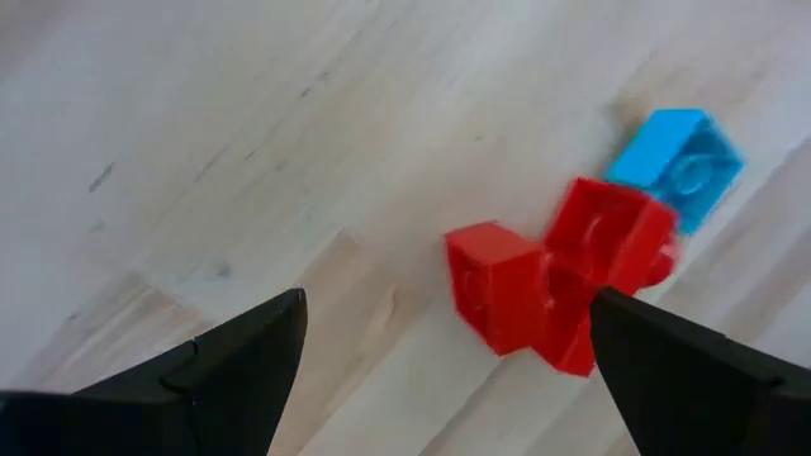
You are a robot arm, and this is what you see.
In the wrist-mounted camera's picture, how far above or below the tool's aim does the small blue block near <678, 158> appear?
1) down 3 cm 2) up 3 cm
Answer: 2
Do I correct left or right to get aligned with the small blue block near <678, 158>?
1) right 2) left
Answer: 1
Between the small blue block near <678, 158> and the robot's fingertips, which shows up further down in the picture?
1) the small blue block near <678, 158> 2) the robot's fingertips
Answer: 2
